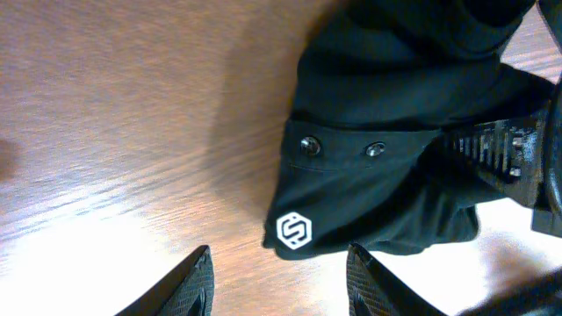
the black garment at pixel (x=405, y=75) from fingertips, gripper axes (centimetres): right by 8.0; up by 4.0; forward by 11.8
